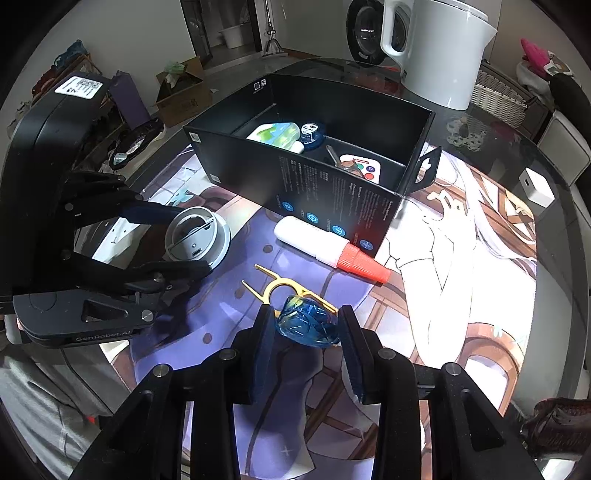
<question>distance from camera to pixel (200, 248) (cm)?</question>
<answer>about 15.5 centimetres</answer>
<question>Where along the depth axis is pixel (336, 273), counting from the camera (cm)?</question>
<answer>about 16.0 centimetres</answer>
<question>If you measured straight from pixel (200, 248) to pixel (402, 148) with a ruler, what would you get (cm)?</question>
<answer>about 19.7 centimetres</answer>
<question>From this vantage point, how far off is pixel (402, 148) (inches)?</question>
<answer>about 7.3 inches</answer>
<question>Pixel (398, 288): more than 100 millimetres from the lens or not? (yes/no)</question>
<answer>yes</answer>
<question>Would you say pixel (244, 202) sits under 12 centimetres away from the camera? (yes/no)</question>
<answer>no</answer>
